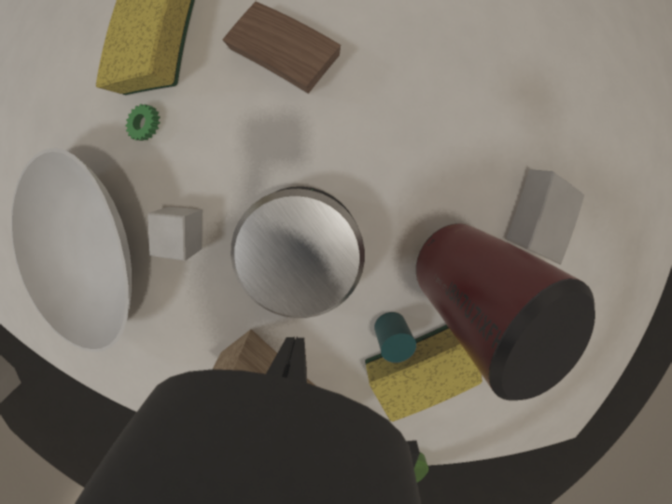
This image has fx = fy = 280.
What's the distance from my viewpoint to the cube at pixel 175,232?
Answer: roughly 16.4 centimetres
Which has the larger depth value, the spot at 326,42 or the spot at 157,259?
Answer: the spot at 157,259
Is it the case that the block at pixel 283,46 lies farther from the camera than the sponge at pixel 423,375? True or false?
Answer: false
